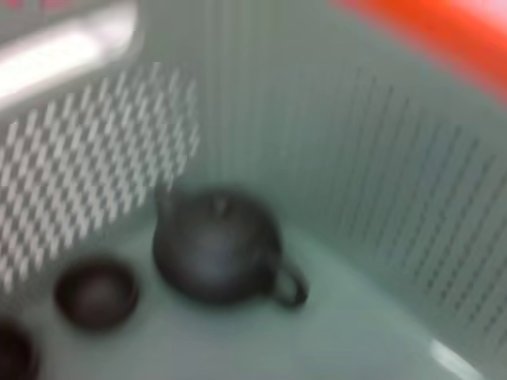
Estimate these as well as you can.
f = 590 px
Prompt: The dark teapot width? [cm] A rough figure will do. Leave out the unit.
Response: 8

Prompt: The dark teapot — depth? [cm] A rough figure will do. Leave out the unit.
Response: 35

